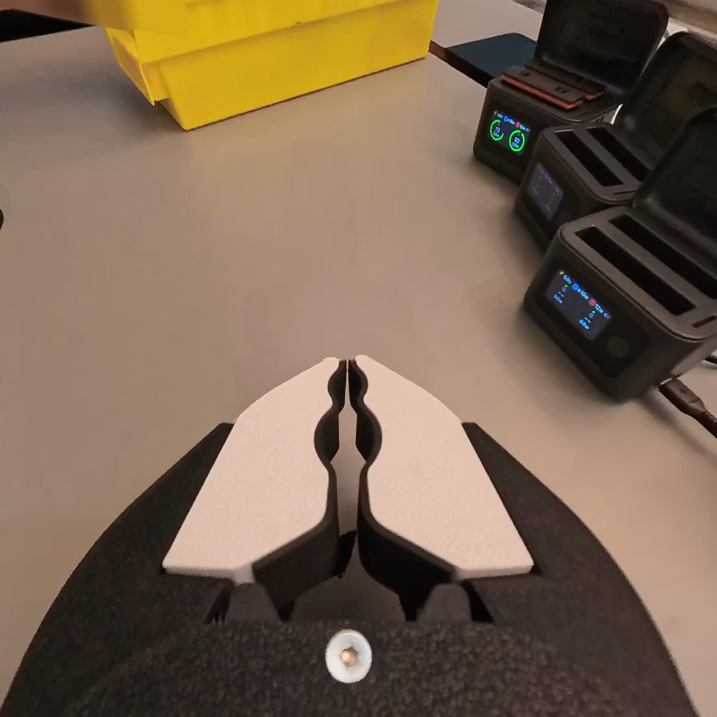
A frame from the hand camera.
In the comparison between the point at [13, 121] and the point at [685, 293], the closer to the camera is the point at [685, 293].
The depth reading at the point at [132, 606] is 2 inches.
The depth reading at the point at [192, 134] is 13 inches.
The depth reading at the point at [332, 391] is 4 inches.
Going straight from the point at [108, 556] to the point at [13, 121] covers 18 inches.
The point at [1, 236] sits 10 inches from the camera.
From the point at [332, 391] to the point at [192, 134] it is 13 inches.
